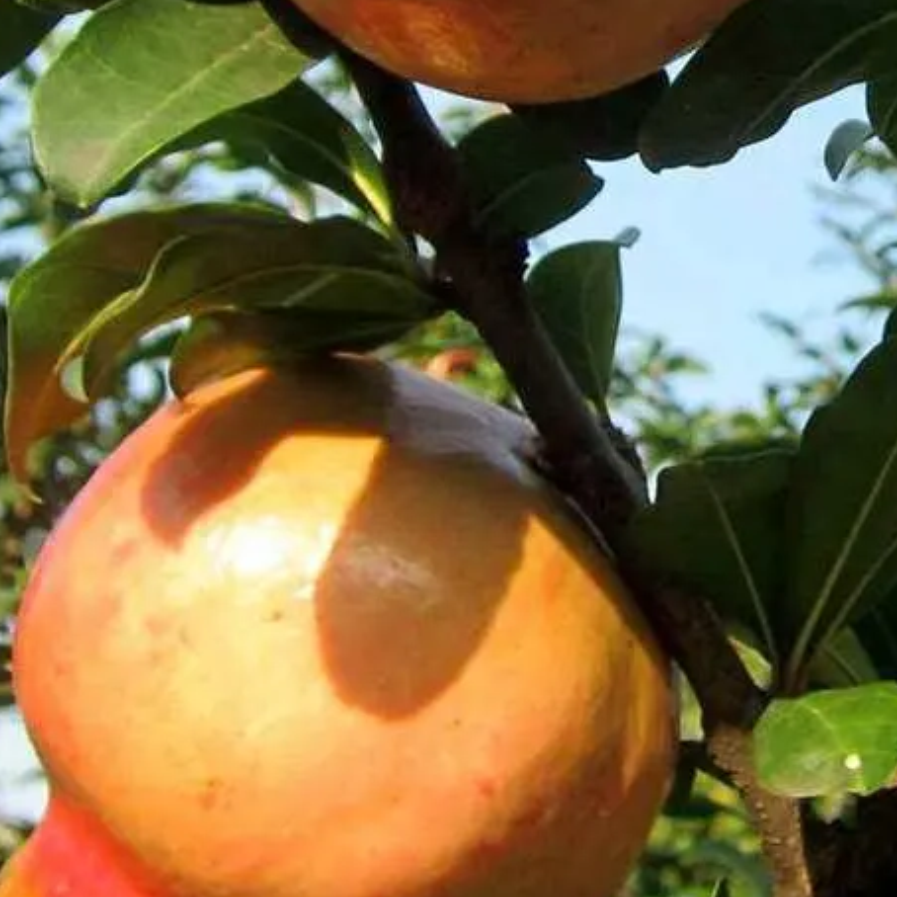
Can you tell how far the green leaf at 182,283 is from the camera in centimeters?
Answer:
43.8 centimeters
